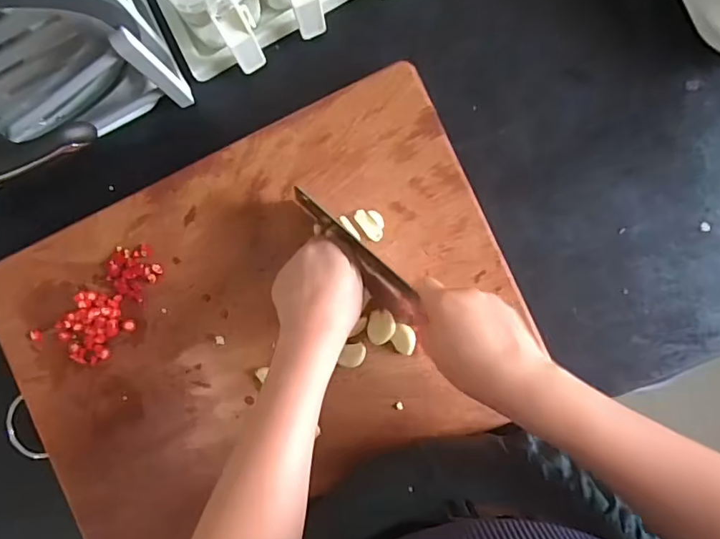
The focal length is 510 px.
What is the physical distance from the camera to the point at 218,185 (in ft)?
1.574

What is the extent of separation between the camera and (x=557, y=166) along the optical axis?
505 mm

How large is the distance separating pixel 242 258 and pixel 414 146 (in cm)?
19.4

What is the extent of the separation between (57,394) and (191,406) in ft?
0.468

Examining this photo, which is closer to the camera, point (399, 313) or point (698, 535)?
point (698, 535)

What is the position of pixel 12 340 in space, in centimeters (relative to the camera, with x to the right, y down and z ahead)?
(-35.9, 7.4, 48.2)

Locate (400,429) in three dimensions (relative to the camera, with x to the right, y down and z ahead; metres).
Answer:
(0.036, 0.150, 0.478)

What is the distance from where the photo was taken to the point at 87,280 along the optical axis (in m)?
0.487

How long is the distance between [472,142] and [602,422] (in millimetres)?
279

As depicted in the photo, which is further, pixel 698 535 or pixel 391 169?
pixel 391 169

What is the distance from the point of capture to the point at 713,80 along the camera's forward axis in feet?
1.630

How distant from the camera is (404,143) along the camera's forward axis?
47.9cm

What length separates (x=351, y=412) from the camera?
0.477 m

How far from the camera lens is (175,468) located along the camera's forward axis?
481 mm

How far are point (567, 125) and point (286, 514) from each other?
42.3 cm

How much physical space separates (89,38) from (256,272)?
0.238m

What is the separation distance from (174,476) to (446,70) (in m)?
0.482

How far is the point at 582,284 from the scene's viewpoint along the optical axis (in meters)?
0.509

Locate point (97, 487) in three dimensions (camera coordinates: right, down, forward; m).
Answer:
(-0.266, 0.222, 0.481)

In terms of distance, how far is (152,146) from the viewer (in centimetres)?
51.7
